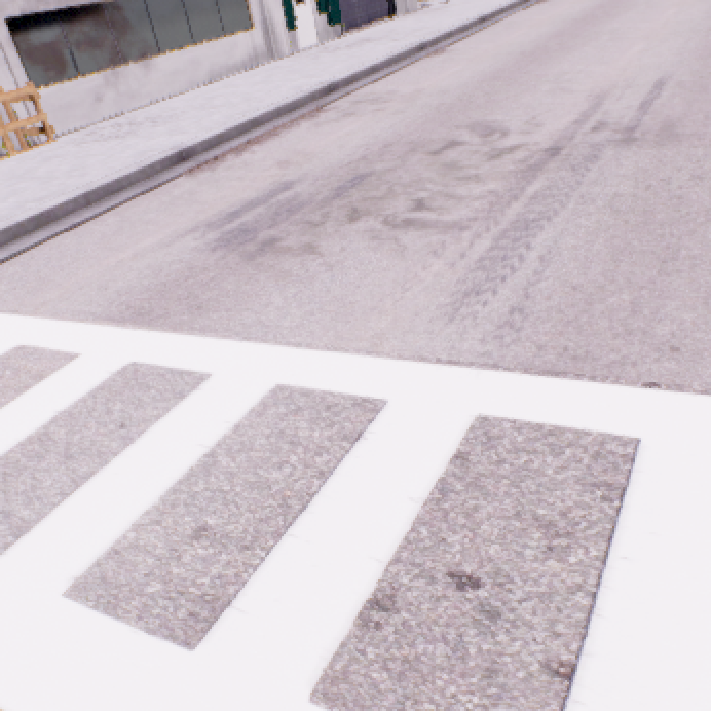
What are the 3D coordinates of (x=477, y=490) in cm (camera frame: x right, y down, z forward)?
(59, 66, 318)

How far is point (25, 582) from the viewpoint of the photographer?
314 centimetres

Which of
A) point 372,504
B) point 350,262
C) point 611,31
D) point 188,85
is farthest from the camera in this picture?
point 188,85

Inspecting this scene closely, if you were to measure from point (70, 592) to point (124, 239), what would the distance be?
5769 millimetres

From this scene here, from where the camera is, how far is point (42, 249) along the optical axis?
8.25m

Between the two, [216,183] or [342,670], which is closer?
[342,670]

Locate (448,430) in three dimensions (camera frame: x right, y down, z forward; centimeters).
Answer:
(52, 42, 364)

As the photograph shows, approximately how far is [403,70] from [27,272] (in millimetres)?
11609

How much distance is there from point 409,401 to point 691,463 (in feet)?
5.03

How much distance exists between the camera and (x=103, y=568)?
3.14 meters

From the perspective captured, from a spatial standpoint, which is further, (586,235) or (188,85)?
(188,85)

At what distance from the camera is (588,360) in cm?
401

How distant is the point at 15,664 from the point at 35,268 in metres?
5.88

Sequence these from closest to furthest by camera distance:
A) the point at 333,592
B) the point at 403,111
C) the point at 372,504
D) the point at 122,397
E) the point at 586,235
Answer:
the point at 333,592 < the point at 372,504 < the point at 122,397 < the point at 586,235 < the point at 403,111

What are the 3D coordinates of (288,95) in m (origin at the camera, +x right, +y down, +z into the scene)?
(-1.42, -5.44, 14.21)

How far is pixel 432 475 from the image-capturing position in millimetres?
3330

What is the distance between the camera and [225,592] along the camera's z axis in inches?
113

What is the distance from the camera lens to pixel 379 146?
9.85 metres

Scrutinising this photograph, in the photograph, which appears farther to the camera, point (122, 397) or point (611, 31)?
point (611, 31)

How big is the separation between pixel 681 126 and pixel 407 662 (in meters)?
7.72

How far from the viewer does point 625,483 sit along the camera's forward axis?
10.0 ft

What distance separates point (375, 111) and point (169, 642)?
36.8ft

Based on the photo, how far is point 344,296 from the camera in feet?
17.8
